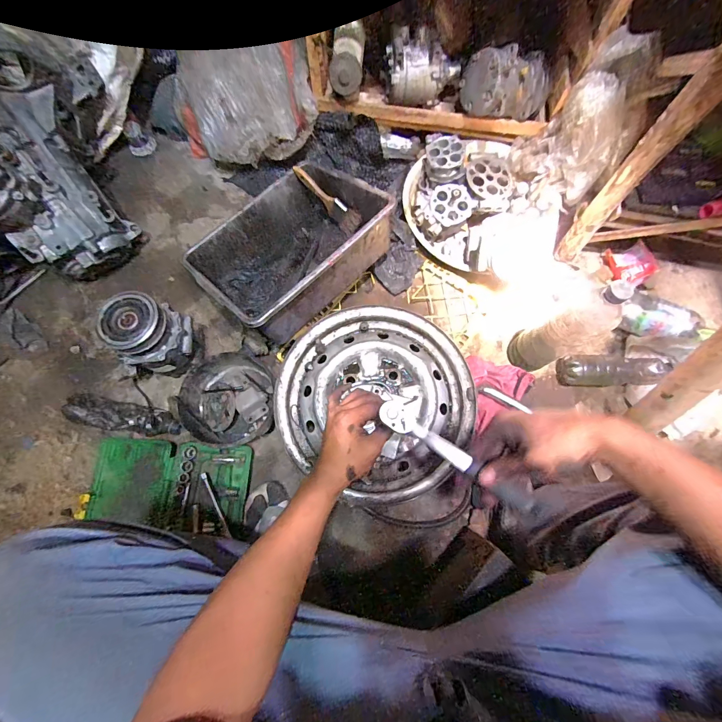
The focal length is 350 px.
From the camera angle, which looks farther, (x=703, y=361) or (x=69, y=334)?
(x=69, y=334)

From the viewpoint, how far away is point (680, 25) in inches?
22.44

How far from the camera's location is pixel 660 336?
0.720 metres

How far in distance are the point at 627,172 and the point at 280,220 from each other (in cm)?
69.9

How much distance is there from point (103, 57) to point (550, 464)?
1188 millimetres

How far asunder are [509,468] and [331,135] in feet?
2.781

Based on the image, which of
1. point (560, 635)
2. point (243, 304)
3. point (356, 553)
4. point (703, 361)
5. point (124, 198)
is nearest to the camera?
point (560, 635)

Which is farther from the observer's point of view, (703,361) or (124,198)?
(124,198)

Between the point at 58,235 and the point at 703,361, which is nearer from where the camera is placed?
the point at 703,361

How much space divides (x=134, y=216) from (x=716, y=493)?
1170mm

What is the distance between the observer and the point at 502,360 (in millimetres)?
787

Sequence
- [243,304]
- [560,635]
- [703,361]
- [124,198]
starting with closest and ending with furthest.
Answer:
[560,635]
[703,361]
[243,304]
[124,198]

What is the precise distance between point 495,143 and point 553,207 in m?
0.226

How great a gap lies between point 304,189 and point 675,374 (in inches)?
32.34

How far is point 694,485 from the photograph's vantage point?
0.923ft

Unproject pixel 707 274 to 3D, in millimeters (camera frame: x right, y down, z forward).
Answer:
(832, -209, 830)

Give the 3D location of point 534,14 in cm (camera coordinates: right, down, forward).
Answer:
(35.5, -70.7, 70.6)

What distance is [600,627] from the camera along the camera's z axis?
341mm

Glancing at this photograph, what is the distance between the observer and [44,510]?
688mm

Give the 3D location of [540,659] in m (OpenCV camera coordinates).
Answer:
(0.179, 0.299, 0.346)

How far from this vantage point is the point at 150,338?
0.622 metres

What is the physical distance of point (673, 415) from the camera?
0.600m

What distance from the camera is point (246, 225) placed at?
2.638 ft
